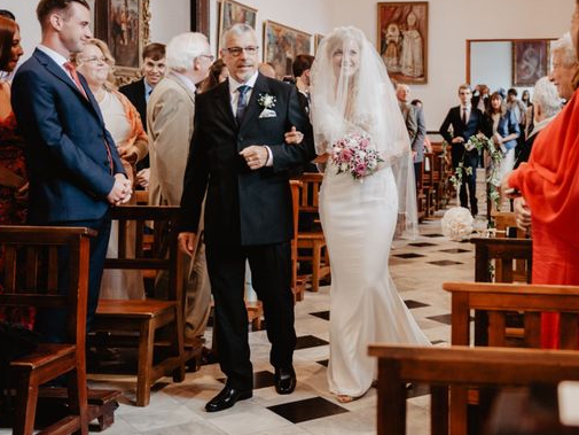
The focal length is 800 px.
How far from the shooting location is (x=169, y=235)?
14.2 ft

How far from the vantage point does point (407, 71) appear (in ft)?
51.6

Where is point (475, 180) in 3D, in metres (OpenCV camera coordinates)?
(2.79, -0.55, 11.99)

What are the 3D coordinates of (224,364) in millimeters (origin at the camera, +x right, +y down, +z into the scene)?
(-324, 729, 4013)

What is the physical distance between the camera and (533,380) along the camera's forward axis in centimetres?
139

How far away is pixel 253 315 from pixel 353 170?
5.90ft

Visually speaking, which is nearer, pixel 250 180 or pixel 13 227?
pixel 13 227

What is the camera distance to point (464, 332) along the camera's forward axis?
233 centimetres

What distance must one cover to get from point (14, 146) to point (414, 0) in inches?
505

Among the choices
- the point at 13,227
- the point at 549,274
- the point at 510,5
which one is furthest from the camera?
the point at 510,5

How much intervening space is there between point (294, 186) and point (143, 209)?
1.76m

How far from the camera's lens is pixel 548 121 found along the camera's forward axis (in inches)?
154

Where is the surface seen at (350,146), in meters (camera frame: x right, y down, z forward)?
(0.31, -0.37, 4.12)

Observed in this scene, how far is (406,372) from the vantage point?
1.47m

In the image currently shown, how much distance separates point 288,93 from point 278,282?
0.97 meters

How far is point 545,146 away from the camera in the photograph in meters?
2.59

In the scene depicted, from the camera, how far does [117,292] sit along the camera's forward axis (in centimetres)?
491

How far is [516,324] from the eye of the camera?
4004 mm

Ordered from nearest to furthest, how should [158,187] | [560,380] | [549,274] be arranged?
[560,380]
[549,274]
[158,187]

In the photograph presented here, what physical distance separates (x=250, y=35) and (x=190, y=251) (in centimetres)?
113

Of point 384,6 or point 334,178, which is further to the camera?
point 384,6

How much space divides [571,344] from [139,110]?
4655mm

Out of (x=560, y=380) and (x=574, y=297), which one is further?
(x=574, y=297)
